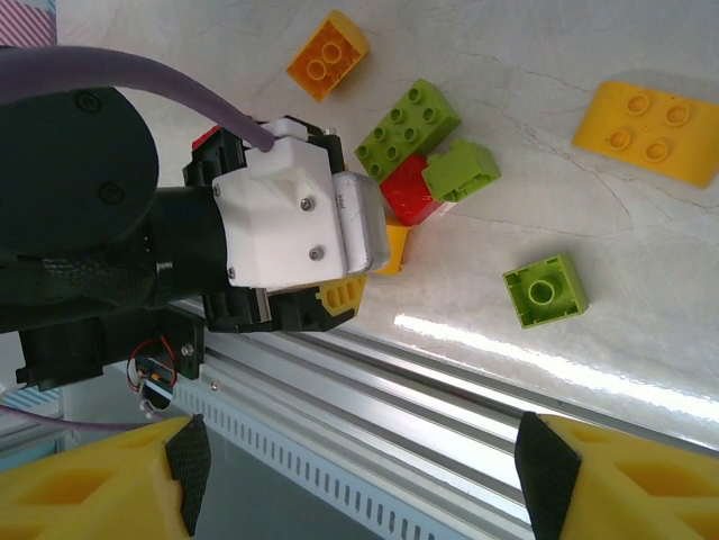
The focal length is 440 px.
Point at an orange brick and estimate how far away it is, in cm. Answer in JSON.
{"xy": [328, 54], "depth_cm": 29.2}
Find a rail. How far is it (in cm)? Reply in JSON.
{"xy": [449, 394], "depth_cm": 29.5}
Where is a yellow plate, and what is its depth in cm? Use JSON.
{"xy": [646, 129], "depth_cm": 19.6}
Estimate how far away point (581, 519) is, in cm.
6.8
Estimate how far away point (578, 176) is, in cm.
23.2
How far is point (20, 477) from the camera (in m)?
0.066
